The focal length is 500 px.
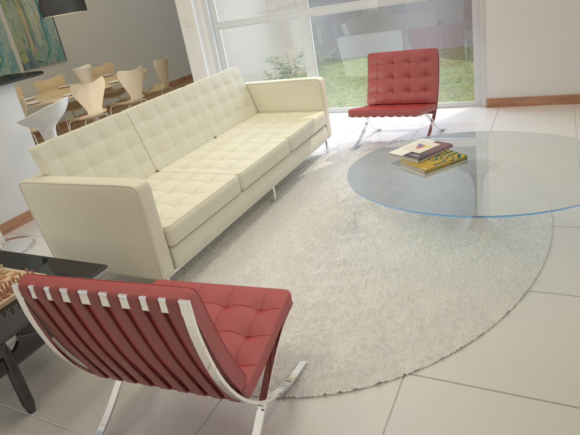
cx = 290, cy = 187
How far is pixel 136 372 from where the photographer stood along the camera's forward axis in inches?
71.1

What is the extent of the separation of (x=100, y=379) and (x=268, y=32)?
488 centimetres

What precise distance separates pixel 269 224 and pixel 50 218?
4.69 feet

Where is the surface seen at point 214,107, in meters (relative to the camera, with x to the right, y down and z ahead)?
(-0.67, -0.72, 4.48)

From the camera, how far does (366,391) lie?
2042 mm

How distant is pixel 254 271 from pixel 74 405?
3.89 ft

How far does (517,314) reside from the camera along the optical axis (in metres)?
2.31

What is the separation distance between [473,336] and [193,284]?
1272 mm

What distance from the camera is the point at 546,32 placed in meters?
4.92

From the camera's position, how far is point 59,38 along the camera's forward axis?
27.1ft

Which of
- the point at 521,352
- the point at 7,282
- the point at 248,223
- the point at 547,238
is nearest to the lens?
the point at 521,352

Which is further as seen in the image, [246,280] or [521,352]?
[246,280]

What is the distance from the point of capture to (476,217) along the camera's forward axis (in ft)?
7.91

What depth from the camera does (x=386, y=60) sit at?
489 centimetres

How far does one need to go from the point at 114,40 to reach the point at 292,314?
27.0 ft

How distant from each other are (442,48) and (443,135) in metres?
2.27

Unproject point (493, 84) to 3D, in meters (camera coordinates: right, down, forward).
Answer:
(2.16, -1.10, 5.33)

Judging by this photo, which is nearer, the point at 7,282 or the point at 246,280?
the point at 7,282

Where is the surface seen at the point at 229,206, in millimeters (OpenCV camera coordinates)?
(-407, 124, 3352)

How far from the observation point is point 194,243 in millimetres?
3024

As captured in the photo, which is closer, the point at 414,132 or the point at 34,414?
the point at 34,414

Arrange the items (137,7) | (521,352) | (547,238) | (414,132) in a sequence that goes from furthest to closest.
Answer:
(137,7)
(414,132)
(547,238)
(521,352)

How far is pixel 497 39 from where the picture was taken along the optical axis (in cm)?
514
